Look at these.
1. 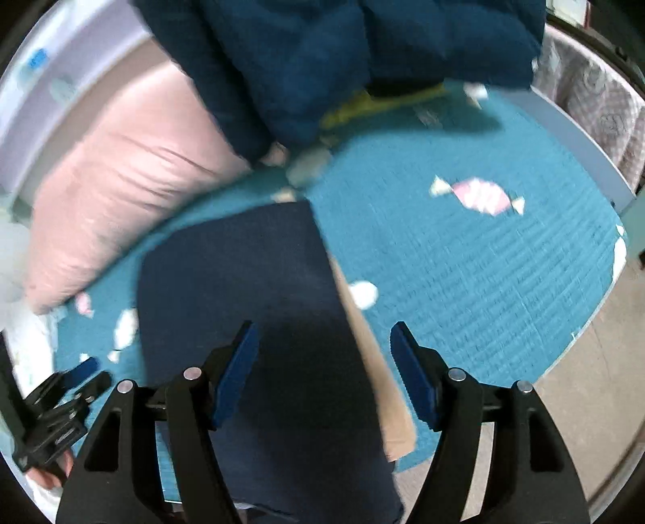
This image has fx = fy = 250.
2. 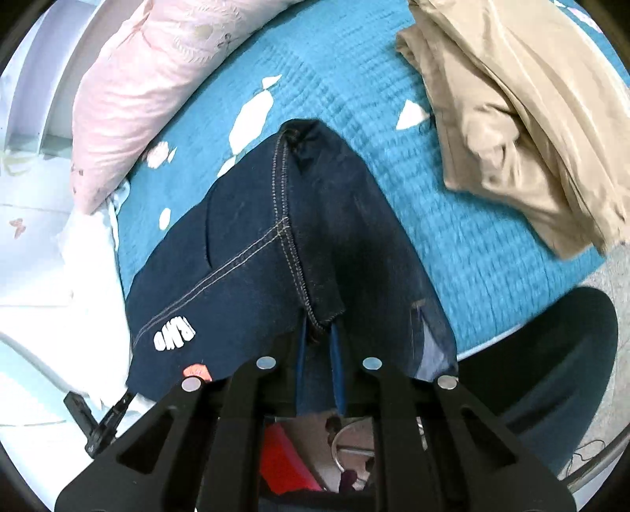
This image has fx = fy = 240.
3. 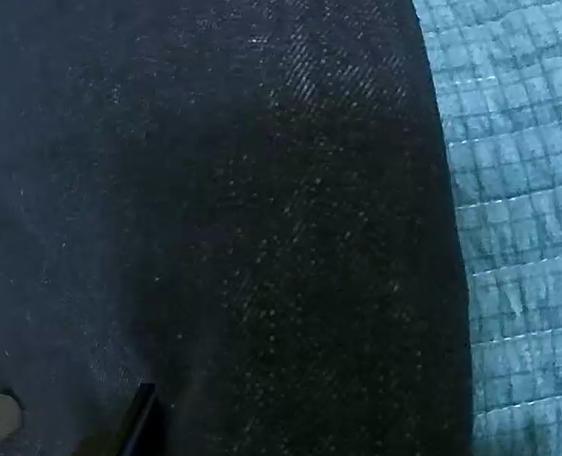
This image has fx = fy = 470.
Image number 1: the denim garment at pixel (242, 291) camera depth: 8.4 in
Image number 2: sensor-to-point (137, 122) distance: 13.3 in
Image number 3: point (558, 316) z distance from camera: 4.1 in
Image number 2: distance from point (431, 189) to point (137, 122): 20.8 in
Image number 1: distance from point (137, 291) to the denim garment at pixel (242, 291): 5.9 in
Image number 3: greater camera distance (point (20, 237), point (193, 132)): Point (20, 237)
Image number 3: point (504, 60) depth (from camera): 4.6 in
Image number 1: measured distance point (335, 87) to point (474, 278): 12.0 in
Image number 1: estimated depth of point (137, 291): 9.3 in
